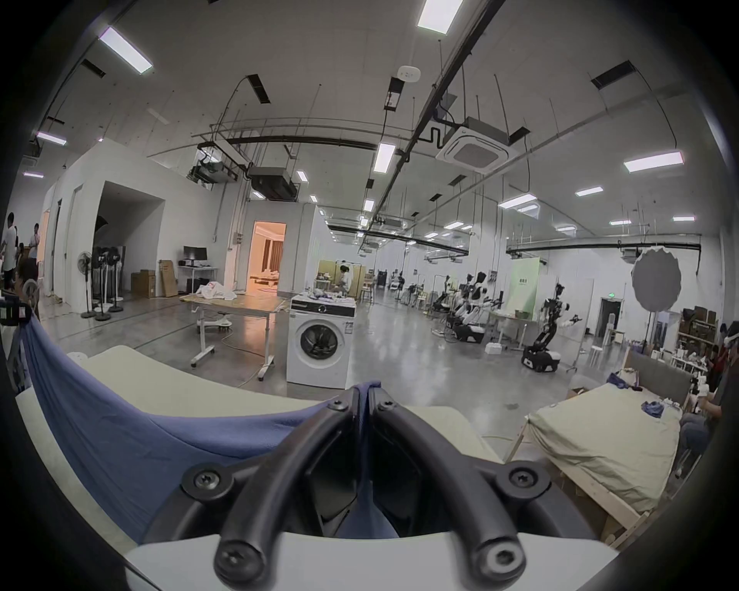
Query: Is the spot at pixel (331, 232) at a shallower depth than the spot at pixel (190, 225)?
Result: no
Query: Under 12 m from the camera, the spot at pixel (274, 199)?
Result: yes
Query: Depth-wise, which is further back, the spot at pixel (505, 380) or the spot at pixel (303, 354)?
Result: spot at pixel (505, 380)
